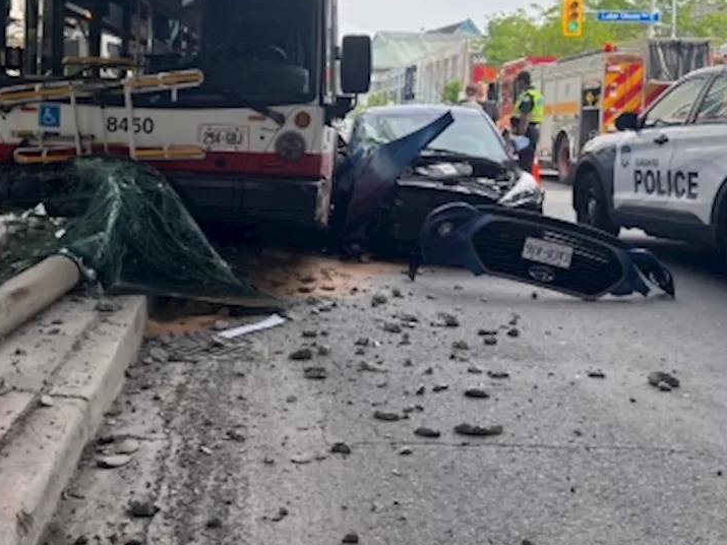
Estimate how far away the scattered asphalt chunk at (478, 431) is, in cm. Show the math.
Edge pixels: (453, 428), (502, 432)
Actual size ≈ 21.5 cm
Size in the image = √((502 - 453)² + (432 - 428)²) = 49 px
Focal length ≈ 1140 px
Distance = focal length · actual size / size in the image = 1140 · 21.5 / 49 = 500.2 cm
